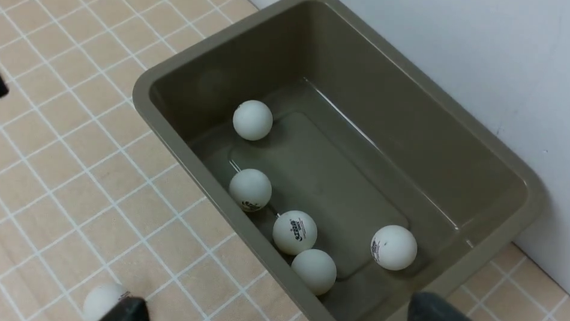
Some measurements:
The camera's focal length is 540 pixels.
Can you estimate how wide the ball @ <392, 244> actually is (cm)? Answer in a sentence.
The real-world width of the ball @ <392, 244> is close to 4.0 centimeters.
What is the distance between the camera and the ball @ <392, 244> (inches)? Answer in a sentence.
The ball @ <392, 244> has a depth from the camera of 18.5 inches.
